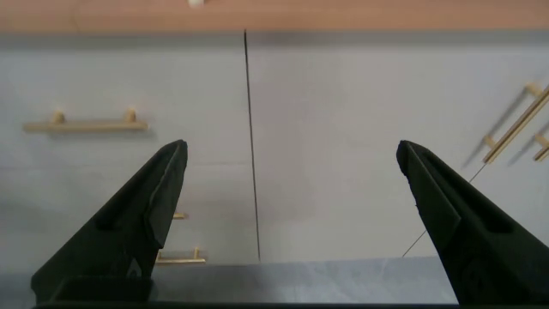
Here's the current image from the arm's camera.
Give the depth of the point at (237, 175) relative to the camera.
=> 48.0 cm
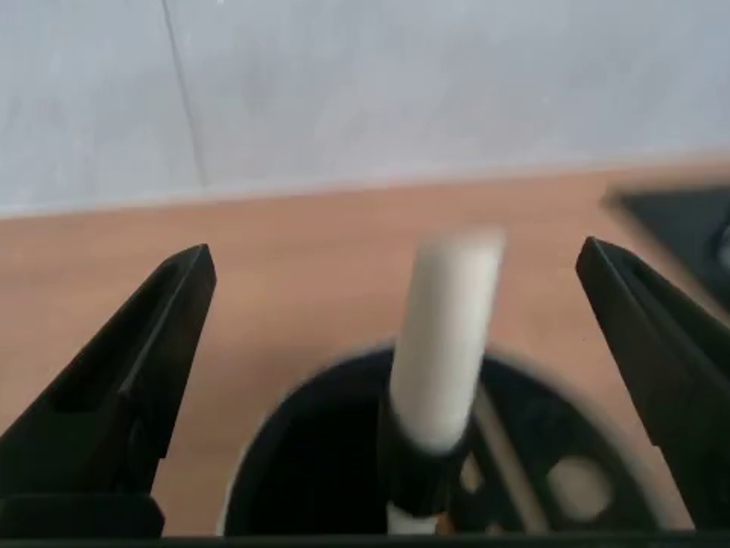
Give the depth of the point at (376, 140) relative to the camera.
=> 65.0 cm
